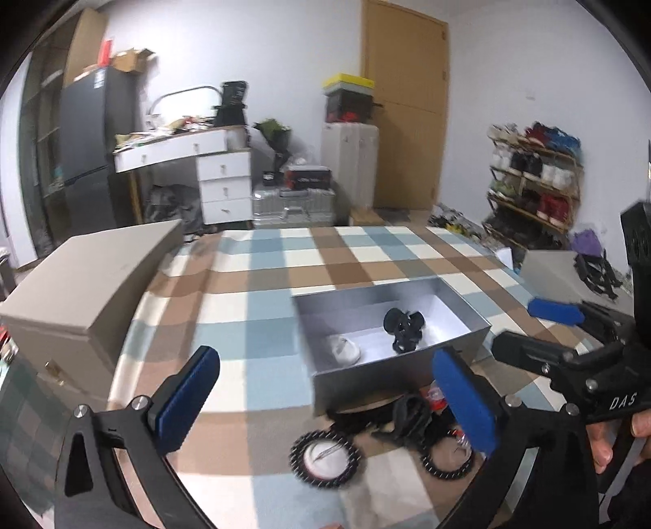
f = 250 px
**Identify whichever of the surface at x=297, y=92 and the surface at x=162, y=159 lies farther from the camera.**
The surface at x=297, y=92

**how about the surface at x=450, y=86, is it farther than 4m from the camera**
No

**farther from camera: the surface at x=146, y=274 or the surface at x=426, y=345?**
The surface at x=146, y=274

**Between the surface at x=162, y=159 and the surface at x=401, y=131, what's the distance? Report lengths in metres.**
Roughly 1.91m

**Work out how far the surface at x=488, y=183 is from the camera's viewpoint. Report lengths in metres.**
Roughly 1.60m

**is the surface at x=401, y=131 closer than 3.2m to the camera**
Yes

